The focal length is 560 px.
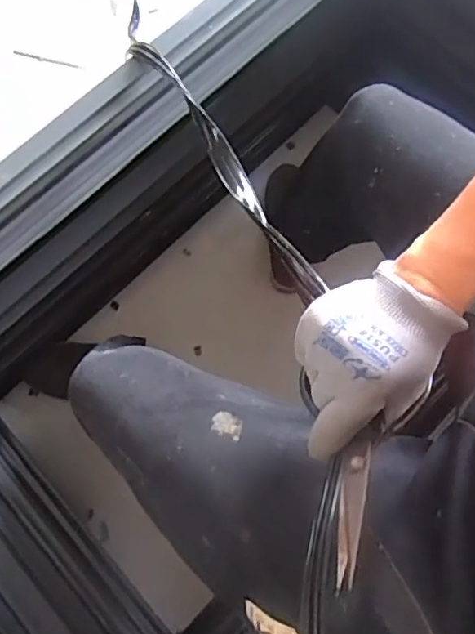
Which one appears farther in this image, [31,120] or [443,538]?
[31,120]

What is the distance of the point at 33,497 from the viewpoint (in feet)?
2.69

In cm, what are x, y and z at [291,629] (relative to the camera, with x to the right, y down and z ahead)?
(3.7, 21.4, 41.7)

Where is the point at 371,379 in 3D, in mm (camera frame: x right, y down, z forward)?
(81, 36, 351)

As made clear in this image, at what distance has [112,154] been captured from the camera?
0.63 m

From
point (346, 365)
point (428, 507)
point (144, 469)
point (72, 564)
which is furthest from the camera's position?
point (72, 564)

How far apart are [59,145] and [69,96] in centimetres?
64.4

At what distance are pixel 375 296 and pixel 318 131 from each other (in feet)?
2.96

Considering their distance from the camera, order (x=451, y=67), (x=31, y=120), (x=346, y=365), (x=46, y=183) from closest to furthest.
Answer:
(x=346, y=365)
(x=46, y=183)
(x=451, y=67)
(x=31, y=120)

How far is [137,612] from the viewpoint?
822 mm

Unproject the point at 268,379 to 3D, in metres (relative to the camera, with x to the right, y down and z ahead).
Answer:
(0.059, 0.116, 1.102)

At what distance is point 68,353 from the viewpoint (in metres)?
1.02

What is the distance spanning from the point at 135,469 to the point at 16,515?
36.6 centimetres

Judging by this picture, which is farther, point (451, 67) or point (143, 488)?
point (451, 67)

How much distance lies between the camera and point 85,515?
1016 mm

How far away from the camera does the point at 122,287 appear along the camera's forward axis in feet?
3.57

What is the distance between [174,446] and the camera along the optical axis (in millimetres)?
469

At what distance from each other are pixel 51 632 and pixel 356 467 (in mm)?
501

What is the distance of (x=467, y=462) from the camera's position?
382 millimetres

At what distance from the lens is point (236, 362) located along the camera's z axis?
1106mm

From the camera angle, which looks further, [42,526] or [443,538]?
[42,526]

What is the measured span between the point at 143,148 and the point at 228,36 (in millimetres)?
165

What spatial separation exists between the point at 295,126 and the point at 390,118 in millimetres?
630
